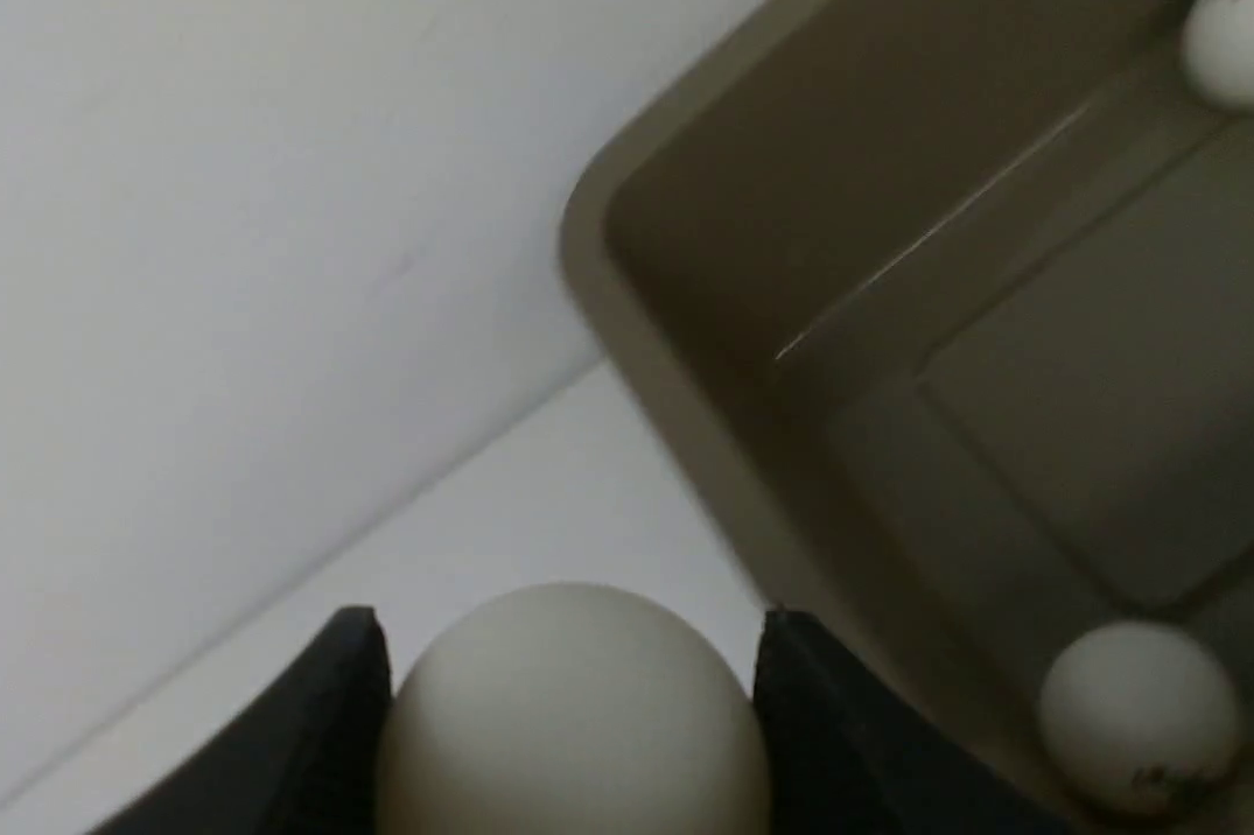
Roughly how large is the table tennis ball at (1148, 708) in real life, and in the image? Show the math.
Physical size ≈ 3.8 cm
Opposite edges: (1063, 774), (1214, 659)
Apparent size = √((1214 - 1063)² + (774 - 659)²) = 190 px
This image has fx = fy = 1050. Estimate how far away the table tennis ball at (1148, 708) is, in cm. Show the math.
Distance from the camera = focal length · physical size / apparent size = 1050 · 3.8 / 190 = 21.0 cm
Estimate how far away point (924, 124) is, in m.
0.304
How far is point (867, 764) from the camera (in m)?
0.085
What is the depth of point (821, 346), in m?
0.326
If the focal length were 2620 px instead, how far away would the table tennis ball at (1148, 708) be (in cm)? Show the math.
Distance from the camera = focal length · physical size / apparent size = 2620 · 3.8 / 190 = 52.4 cm
